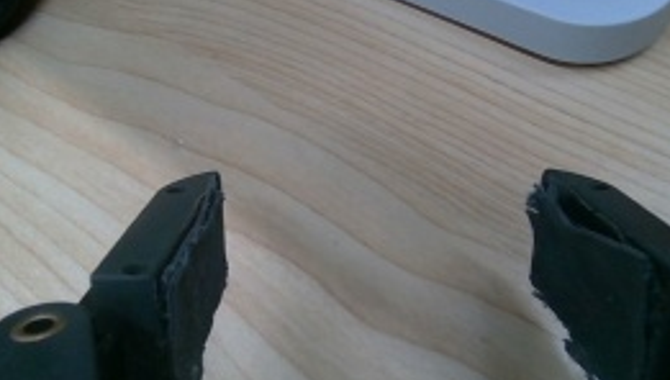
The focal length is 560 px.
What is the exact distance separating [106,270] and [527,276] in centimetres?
8.4

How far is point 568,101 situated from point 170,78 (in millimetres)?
110

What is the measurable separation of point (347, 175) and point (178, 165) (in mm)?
45

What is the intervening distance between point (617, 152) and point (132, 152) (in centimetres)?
12.2

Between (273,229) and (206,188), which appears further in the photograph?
(273,229)

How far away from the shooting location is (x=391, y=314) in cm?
11.6

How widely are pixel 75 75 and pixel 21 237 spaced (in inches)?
2.20

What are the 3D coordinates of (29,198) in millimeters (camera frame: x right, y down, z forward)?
(-81, 2, 148)

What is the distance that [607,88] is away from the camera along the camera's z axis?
13.8cm

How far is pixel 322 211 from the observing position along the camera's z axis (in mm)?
132

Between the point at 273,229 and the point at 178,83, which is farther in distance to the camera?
the point at 178,83

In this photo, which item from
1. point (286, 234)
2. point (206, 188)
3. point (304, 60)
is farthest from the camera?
point (304, 60)

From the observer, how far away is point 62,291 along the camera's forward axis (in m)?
0.131

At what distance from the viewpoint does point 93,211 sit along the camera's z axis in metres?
0.142

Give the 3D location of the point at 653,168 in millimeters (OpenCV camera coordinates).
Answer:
(71, -5, 124)

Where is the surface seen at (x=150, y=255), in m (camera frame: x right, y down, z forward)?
(-0.023, 0.008, 0.070)

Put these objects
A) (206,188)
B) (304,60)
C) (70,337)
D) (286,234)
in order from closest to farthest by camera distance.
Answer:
(70,337) → (206,188) → (286,234) → (304,60)

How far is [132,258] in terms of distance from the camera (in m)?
0.070

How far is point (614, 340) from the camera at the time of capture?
0.073 m

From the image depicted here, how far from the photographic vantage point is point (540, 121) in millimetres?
136

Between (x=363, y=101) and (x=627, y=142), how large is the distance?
0.064 m

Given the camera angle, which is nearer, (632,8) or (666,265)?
(666,265)

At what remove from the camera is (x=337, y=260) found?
0.125 meters
